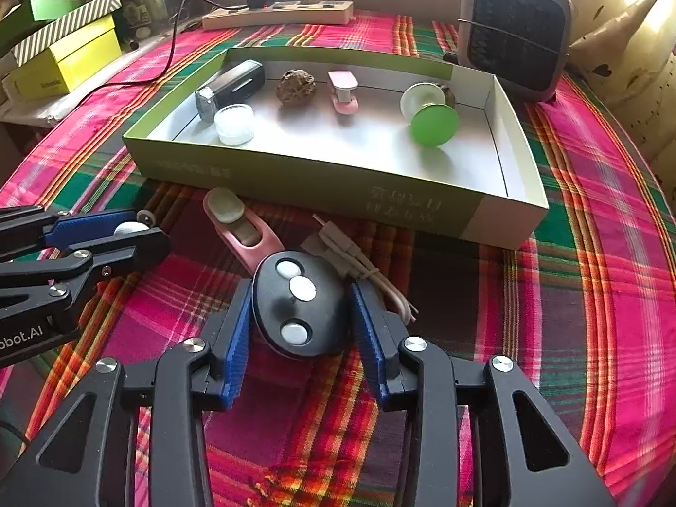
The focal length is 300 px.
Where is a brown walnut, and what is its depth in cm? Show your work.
Pixel: (296, 85)
Opposite edges: (275, 89), (315, 89)
Apparent size = 315 − 275 = 40 px
Actual size ≈ 3.0 cm
Depth = focal length × actual size / apparent size = 300 × 3.0 / 40 = 22.5 cm
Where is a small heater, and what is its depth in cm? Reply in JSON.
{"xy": [514, 32], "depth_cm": 18.6}
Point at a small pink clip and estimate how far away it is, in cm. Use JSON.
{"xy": [343, 91], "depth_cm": 20.0}
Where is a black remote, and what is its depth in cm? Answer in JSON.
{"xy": [299, 305], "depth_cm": 10.8}
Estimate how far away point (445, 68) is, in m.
0.199
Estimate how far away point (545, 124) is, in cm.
20.1
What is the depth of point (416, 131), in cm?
17.6
